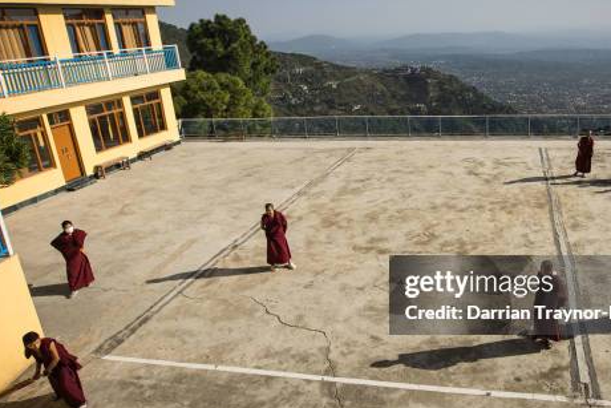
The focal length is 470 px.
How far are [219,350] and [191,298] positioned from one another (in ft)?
6.46

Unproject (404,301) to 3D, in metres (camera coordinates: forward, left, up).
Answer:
(8.40, -1.78, -1.74)

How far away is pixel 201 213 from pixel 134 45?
1148 centimetres

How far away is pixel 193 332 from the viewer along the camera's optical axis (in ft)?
26.2

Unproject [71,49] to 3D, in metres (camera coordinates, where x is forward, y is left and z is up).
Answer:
(17.84, 8.77, 5.77)

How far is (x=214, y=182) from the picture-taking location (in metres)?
17.1

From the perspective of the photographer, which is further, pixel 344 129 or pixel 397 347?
pixel 344 129

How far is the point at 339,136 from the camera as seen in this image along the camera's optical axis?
23.5 metres

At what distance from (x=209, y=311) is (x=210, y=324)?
0.48 m

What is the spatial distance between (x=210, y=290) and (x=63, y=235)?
10.0 ft

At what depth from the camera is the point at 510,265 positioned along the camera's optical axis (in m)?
9.33

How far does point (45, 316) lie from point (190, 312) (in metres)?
2.79

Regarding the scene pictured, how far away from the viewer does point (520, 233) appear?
1075 cm

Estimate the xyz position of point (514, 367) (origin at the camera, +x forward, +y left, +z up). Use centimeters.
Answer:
(645, -290, -226)

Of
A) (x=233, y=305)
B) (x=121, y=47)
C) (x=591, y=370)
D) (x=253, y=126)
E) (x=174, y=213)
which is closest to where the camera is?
(x=591, y=370)

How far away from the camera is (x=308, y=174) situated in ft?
56.7

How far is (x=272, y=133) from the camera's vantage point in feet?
80.5

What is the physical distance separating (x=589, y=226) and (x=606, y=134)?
431 inches

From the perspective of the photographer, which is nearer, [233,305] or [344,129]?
[233,305]

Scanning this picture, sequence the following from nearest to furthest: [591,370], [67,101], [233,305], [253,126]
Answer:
[591,370] < [233,305] < [67,101] < [253,126]

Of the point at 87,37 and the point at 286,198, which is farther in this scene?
the point at 87,37

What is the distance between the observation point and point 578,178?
14405 mm

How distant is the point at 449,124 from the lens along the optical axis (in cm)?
2141
